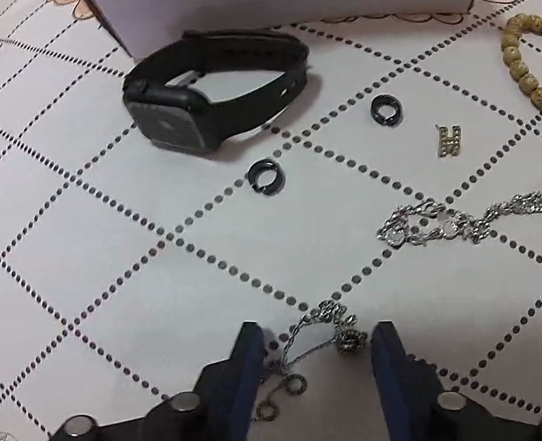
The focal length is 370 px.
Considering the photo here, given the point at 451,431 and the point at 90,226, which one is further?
the point at 90,226

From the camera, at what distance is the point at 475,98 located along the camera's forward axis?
0.14m

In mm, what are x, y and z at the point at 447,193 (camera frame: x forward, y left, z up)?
(131, -68, 11)

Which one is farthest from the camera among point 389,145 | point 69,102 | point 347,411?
point 69,102

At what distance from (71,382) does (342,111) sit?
165 millimetres

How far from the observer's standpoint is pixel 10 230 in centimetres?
15.7

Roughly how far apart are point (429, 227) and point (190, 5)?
5.49 inches

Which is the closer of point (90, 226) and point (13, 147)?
point (90, 226)

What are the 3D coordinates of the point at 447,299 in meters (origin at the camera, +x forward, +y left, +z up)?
(0.121, -0.064, -0.029)

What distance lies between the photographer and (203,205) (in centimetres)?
14.4

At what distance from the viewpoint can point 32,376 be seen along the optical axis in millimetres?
136

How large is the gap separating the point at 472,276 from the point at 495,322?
20 mm

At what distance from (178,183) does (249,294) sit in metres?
0.05

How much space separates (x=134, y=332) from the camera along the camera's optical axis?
0.442ft

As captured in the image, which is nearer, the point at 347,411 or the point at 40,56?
the point at 347,411

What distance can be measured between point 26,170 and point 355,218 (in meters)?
0.17

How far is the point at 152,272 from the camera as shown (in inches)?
5.50

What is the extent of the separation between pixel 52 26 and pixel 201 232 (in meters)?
0.19

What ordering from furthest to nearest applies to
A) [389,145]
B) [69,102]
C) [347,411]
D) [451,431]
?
[69,102] → [389,145] → [347,411] → [451,431]

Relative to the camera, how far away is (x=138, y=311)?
137mm

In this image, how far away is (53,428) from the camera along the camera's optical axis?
0.13m

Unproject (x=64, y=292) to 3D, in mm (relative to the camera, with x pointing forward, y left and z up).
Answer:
(144, 93, -30)

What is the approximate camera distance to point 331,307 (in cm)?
12.7
